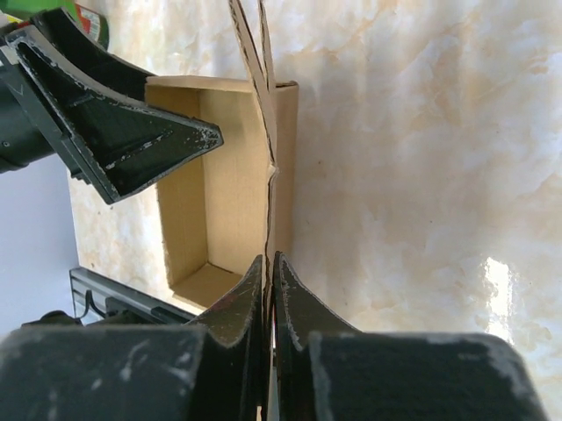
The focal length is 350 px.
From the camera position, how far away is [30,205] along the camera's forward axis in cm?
67.5

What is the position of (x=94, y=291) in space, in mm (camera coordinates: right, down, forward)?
(-348, 146, 637)

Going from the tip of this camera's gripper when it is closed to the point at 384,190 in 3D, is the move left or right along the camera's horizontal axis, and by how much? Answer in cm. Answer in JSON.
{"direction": "right", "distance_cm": 7.4}

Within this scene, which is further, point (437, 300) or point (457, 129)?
point (437, 300)

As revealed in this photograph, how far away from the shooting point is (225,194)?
296mm

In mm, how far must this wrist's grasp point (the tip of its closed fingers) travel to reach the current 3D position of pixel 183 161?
117

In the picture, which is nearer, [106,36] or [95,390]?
[95,390]

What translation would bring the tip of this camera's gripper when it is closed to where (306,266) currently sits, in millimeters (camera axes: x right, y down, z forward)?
(26, 24, 141)

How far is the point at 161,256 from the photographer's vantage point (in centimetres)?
46.1

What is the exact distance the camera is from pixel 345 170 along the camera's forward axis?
25.3 cm

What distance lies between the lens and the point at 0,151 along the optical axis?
0.212 metres

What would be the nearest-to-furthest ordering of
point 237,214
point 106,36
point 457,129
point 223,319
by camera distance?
point 223,319
point 457,129
point 237,214
point 106,36

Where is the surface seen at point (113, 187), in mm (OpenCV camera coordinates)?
(-103, -16, 211)

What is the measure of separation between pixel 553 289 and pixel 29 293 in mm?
833

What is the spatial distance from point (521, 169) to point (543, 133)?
2.0 cm

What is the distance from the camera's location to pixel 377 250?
9.63 inches

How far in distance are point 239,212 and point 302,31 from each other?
15.3 cm

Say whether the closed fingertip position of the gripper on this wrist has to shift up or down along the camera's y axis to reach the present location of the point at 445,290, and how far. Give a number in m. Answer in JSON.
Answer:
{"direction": "down", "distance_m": 0.029}

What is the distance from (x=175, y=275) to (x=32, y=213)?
1.818ft

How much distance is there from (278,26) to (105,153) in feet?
0.562

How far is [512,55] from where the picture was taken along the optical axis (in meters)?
0.178

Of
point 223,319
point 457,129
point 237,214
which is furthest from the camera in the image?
point 237,214

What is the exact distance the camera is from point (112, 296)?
0.577 m

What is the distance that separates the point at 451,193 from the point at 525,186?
37 millimetres

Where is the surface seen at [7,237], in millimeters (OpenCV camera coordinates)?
(-524, 46, 652)

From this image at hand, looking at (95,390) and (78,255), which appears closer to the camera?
(95,390)

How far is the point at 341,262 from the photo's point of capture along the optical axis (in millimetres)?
266
